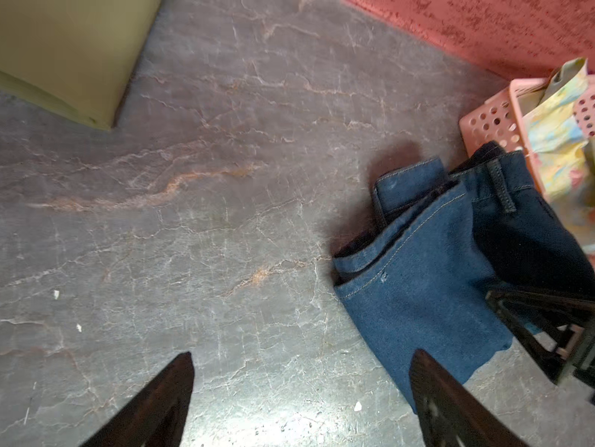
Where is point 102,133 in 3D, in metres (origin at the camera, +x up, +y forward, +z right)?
(0.073, 0.219, -0.169)

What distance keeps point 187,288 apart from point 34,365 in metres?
0.109

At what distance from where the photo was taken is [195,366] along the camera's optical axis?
21.9 cm

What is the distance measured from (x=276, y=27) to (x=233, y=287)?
0.283m

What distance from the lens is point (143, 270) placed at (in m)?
0.216

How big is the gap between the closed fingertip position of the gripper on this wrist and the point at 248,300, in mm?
156

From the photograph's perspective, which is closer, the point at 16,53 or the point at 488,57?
the point at 16,53

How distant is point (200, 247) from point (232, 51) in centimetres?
20.0

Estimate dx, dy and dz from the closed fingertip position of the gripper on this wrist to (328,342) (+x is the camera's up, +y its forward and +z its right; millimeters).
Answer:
(-68, 169, 31)

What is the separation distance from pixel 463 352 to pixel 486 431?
26.2cm

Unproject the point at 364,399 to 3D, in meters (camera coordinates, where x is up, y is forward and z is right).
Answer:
(-0.178, 0.271, 0.072)

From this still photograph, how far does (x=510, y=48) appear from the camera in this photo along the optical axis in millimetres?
426

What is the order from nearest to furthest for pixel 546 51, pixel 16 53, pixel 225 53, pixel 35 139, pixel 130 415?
1. pixel 130 415
2. pixel 16 53
3. pixel 35 139
4. pixel 225 53
5. pixel 546 51

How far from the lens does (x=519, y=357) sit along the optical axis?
0.369m

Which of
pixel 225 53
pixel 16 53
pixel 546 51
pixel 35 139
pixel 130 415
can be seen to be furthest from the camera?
pixel 546 51

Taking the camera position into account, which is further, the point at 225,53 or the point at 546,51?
the point at 546,51

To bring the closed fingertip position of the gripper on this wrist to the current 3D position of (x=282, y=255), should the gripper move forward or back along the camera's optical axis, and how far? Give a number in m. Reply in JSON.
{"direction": "forward", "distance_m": 0.165}

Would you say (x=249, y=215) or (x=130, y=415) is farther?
(x=249, y=215)

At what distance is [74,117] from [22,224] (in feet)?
0.289

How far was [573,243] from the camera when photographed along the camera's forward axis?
25.3cm

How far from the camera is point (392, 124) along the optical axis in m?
0.342

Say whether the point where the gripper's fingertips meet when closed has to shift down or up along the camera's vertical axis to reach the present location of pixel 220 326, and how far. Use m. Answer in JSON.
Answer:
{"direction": "down", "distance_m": 0.038}

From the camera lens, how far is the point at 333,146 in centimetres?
30.2

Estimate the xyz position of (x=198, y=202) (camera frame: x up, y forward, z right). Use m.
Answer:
(0.019, 0.239, -0.094)

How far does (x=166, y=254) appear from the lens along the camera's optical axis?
22.3cm

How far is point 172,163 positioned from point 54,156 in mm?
85

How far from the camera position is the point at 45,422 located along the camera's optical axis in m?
0.182
